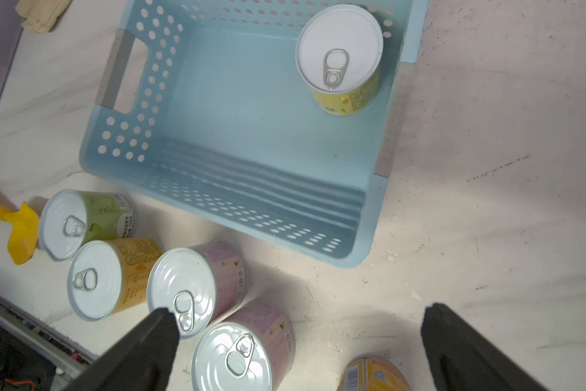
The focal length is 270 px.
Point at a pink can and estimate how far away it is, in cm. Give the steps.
Position in the image: (197, 278)
Edges: (172, 249), (220, 316)
Apparent span = sqrt((220 - 172)**2 + (316 - 249)**2) = 82 px
Physical span ~ 7.3 cm
Distance = focal length * physical span / apparent span = 270 * 7.3 / 82 = 24.0 cm
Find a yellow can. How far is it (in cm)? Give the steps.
Position in the image: (339, 45)
Edges: (296, 59), (380, 59)
Apparent span = 380 - 296 = 84 px
Physical span ~ 7.3 cm
Distance = focal length * physical span / apparent span = 270 * 7.3 / 84 = 23.5 cm
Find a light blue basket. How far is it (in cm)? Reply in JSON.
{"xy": [227, 143], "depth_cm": 32.0}
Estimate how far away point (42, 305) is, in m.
0.373
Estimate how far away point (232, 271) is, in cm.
26.6
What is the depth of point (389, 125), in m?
0.188
